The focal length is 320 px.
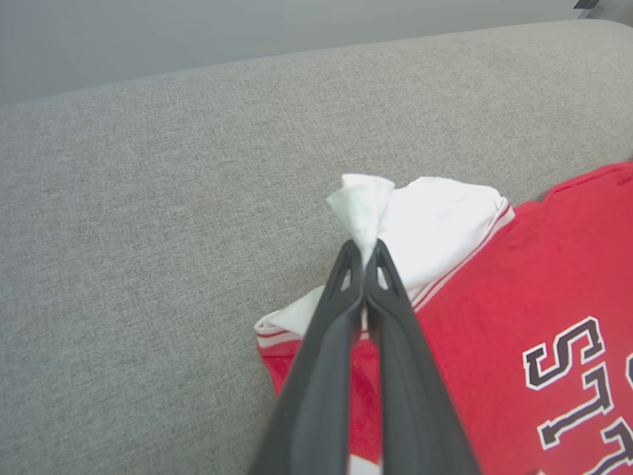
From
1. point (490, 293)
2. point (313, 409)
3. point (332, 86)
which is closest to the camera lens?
point (313, 409)

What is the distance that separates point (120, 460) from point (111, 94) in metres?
0.254

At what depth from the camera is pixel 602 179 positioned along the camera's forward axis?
9.59 inches

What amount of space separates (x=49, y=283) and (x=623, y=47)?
66.4 centimetres

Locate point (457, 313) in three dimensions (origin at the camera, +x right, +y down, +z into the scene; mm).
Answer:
(86, 46, 189)

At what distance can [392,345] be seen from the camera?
68 millimetres

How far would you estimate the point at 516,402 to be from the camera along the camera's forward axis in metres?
0.173

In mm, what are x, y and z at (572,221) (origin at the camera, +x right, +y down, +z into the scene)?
(195, -12, 223)

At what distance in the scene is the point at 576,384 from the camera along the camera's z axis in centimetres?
18.0

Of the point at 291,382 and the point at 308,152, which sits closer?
the point at 291,382

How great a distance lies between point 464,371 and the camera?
0.177m

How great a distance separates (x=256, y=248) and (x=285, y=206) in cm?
3.4

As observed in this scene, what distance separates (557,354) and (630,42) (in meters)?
0.509

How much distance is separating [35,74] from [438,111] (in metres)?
0.525

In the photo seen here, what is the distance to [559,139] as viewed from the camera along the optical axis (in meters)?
0.265

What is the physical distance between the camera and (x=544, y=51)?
0.343 metres

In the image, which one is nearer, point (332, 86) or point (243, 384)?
point (243, 384)

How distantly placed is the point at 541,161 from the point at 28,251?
0.366 m

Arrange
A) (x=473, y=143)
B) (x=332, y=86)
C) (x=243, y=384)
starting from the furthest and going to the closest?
(x=332, y=86) → (x=473, y=143) → (x=243, y=384)

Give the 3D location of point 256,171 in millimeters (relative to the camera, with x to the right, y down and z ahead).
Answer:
(-41, -46, 226)

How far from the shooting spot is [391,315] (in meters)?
0.073

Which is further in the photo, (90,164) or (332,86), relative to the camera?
(332,86)

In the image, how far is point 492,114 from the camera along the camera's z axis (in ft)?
0.891
